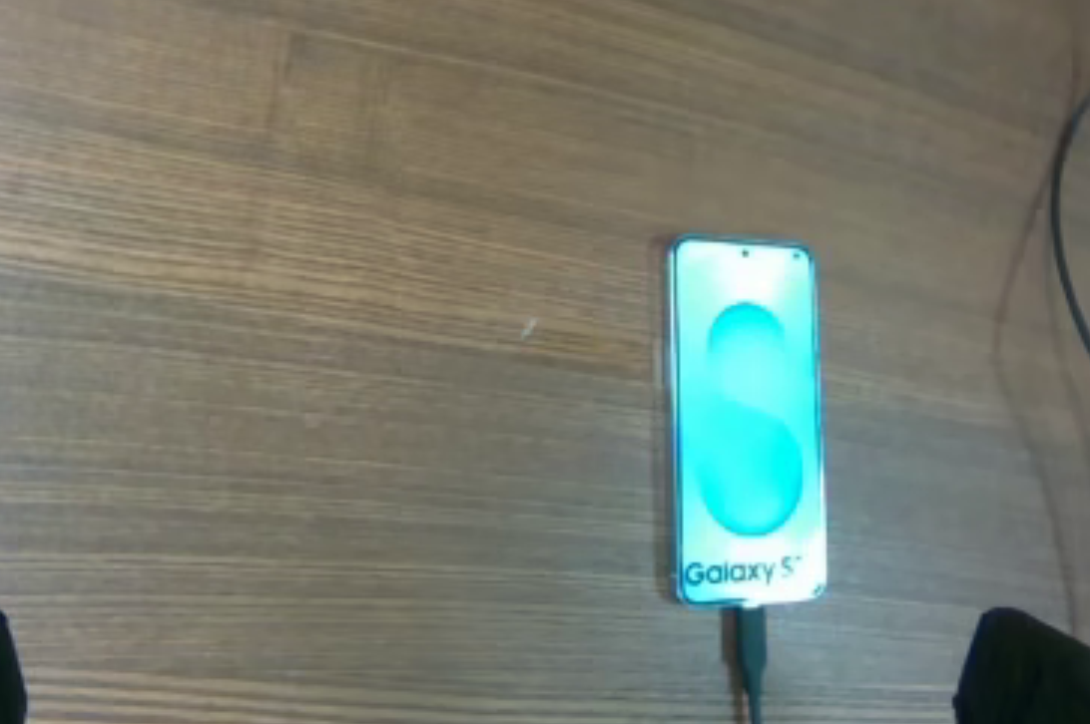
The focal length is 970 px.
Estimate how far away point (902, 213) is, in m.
0.448
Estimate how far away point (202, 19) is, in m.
0.337
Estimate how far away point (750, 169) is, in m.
0.418
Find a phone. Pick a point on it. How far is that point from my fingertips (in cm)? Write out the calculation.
Where the fingertips would meet: pixel (489, 662), depth ≈ 9.5 cm
Phone: pixel (747, 390), depth ≈ 39.3 cm
Ahead = object depth − fingertip depth = 39.3 − 9.5 = 29.8 cm
Right of the fingertips ≈ 10.1 cm
Down from the fingertips ≈ -0.5 cm
Total distance = √(ahead² + right² + down²) = √(29.8² + 10.1² + (-0.5)²) = 31.5 cm
